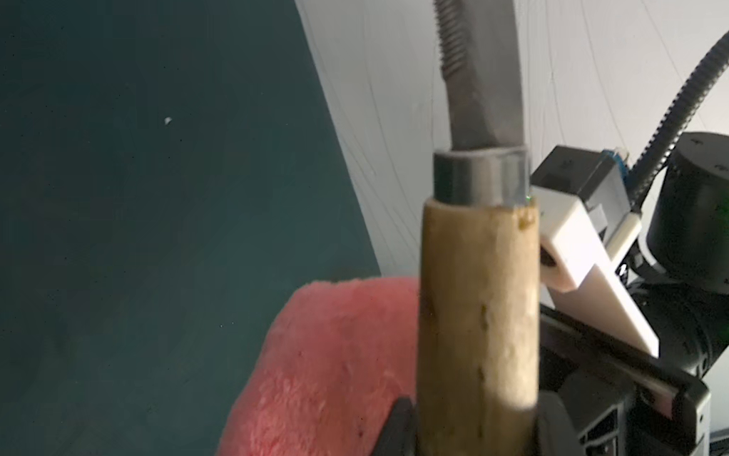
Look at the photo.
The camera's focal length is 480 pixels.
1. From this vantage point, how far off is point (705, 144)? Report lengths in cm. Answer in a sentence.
Point (705, 144) appears at a camera distance of 20 cm.
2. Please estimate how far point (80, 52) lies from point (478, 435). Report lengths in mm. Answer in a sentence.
The distance from point (80, 52) to point (478, 435) is 275 mm.
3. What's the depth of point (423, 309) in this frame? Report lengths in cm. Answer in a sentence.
The distance between the lens and point (423, 309) is 7 cm.
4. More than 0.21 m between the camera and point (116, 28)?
yes
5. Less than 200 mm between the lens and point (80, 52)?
no
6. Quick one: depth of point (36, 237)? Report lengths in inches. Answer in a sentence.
The estimated depth of point (36, 237) from the camera is 9 in.
